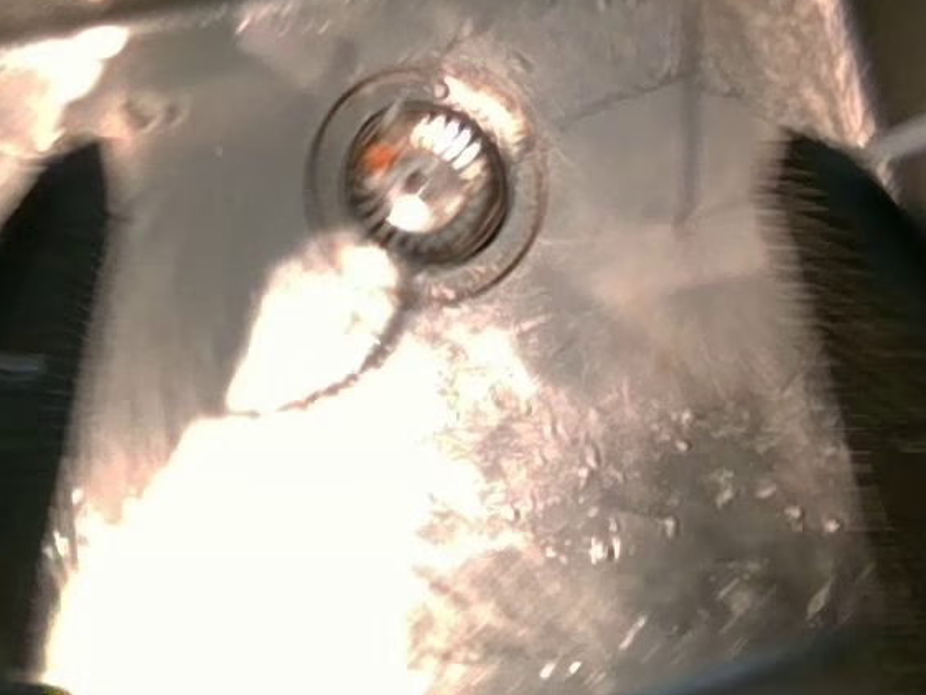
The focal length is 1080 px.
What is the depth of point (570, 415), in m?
0.518
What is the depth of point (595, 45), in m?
0.535
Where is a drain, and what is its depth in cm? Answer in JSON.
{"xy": [424, 158], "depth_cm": 51.5}
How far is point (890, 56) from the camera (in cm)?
50.5
